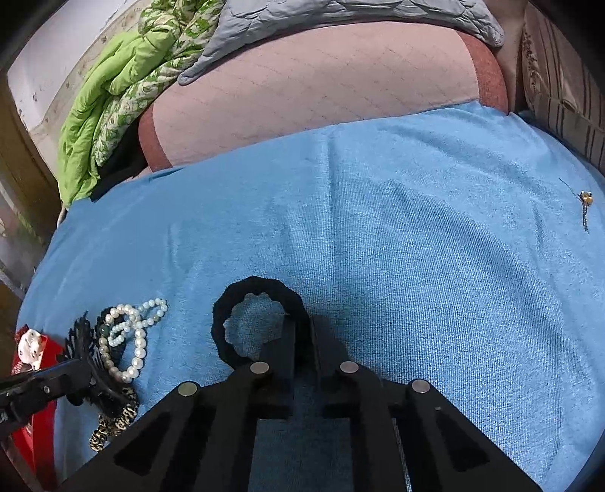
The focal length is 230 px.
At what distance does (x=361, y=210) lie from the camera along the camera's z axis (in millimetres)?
171

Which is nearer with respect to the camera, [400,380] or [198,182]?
[400,380]

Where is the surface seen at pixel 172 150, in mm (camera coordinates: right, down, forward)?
(-259, -226, 387)

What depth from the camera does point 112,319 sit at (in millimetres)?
162

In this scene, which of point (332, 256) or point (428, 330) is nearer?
point (428, 330)

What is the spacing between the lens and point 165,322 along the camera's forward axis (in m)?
0.16

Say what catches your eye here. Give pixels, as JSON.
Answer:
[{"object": "black braided hair tie", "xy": [242, 302]}]

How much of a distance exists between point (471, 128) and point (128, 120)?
655mm

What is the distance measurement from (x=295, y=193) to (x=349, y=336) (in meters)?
0.14

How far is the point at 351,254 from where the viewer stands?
149mm

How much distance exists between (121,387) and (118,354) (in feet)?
0.12

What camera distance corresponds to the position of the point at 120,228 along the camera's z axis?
30.3cm

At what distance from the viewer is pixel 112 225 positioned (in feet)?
1.06

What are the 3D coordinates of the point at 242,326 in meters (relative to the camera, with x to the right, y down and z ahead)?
(-0.035, 0.041, 0.140)

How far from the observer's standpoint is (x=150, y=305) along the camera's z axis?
169mm

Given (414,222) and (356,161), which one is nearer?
(414,222)

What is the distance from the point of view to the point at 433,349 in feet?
0.32

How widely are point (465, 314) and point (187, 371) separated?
17.2cm
